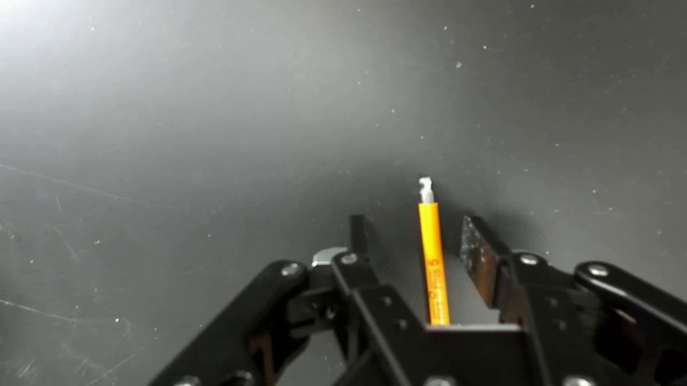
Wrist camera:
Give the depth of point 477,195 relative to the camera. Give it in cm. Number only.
17.4
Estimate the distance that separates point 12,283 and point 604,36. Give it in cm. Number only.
30.1
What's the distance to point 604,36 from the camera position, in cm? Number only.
16.3
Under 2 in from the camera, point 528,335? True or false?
False
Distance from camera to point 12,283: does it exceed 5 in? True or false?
True
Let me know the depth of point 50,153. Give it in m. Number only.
0.193
